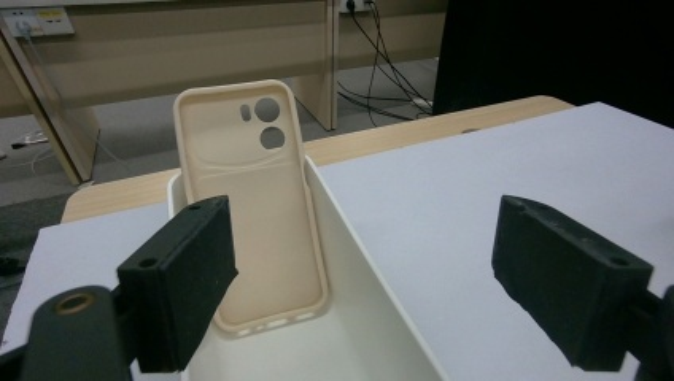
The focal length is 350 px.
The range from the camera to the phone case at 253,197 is 9.7 inches.
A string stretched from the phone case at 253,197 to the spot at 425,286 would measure 6.1 inches.
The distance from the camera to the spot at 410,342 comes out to 5.9 inches.
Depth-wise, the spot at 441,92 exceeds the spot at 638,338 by 56.0 inches.
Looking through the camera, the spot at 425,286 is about 11.1 inches away.
